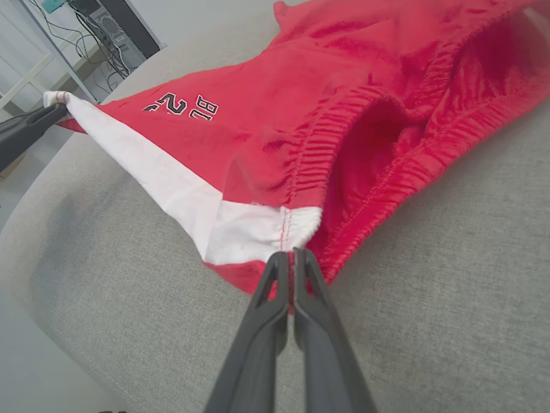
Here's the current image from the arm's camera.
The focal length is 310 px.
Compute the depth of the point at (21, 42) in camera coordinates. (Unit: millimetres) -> The z-distance from the camera to the point at (21, 42) is 1890 millimetres.
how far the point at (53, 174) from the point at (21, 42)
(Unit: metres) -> The Euclidean distance from the point at (53, 174) to the point at (21, 42) measures 2.179 metres.
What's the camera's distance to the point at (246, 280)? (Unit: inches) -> The distance between the lens and the point at (246, 280) is 5.5 inches.
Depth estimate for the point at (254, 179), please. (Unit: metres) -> From where the picture was taken, the point at (254, 179) is about 0.136 metres away.
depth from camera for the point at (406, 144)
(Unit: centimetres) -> The distance between the lens and the point at (406, 144) is 14.9 centimetres.
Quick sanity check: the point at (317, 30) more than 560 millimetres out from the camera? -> No.
